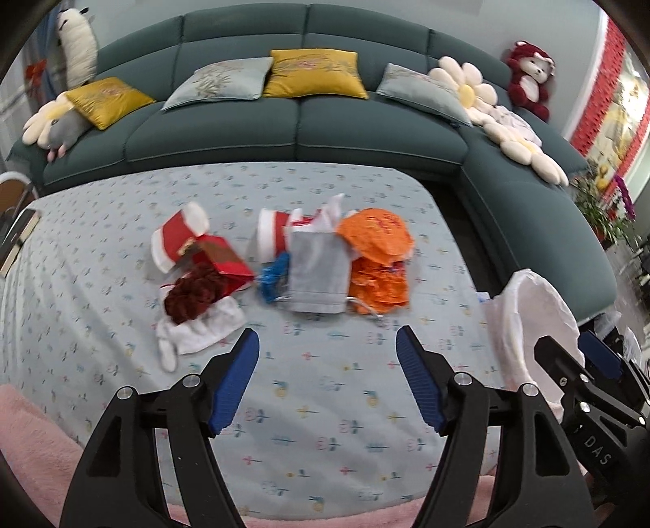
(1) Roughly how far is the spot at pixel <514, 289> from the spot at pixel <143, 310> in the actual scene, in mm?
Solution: 528 mm
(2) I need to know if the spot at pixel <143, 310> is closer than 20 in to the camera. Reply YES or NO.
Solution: YES
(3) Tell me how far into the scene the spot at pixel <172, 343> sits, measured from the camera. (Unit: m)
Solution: 0.238 m
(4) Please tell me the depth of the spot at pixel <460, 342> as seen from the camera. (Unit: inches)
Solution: 11.3 in
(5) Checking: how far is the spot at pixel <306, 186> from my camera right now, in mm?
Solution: 439 mm
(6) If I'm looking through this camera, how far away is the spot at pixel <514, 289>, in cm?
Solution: 30.0 cm
